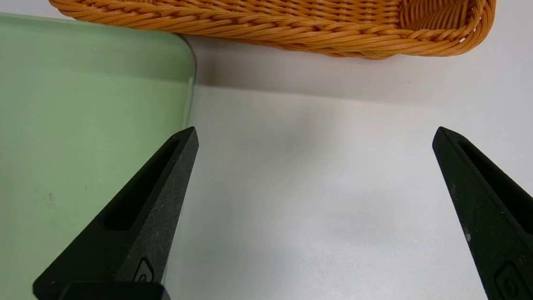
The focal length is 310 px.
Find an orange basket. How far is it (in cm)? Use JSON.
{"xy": [276, 25], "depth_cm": 19.6}
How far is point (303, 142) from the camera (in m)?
0.274
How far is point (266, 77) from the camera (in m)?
0.282
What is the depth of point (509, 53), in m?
0.292
